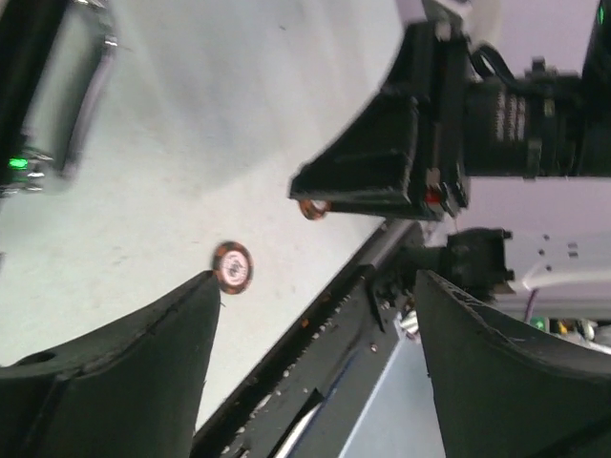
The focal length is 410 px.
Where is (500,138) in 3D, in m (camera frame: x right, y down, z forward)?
(0.103, -0.047, 0.211)

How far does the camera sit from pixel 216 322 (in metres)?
0.14

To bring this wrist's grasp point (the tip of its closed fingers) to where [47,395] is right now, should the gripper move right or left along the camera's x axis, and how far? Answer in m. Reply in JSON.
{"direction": "left", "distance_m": 0.039}

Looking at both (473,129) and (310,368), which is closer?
(473,129)

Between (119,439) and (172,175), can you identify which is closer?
(119,439)

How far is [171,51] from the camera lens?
0.29m

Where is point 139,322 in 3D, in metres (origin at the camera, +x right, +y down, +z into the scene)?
(-0.039, 0.022, 0.097)

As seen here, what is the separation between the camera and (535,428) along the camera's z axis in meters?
0.07

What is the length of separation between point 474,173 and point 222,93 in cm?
20.3

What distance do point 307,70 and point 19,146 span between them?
0.32 m

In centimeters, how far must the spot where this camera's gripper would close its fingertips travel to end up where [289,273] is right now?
22.7

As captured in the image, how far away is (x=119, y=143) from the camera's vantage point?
0.822ft

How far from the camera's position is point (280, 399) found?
1.128ft

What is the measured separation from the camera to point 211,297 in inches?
5.44

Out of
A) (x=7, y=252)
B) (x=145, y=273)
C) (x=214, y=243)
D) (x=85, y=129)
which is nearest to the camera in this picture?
(x=7, y=252)

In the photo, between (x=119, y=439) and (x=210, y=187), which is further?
(x=210, y=187)

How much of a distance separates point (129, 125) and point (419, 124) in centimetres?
17.5

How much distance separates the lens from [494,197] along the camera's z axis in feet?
2.51

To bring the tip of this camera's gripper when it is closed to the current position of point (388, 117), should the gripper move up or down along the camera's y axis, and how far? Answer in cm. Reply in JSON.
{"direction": "up", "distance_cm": 8.1}

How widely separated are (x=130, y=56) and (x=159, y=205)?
95 millimetres

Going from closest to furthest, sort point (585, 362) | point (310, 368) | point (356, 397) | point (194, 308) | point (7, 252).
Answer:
point (585, 362), point (194, 308), point (7, 252), point (310, 368), point (356, 397)

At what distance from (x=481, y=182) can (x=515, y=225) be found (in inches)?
4.10

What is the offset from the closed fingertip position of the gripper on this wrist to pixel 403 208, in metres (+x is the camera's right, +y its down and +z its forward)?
(0.059, -0.031, 0.111)

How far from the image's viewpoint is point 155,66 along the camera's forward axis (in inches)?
10.89

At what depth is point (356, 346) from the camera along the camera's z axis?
453 mm

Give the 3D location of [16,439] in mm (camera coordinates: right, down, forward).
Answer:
(-39, 28, 56)

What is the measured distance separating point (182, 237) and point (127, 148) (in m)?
0.07
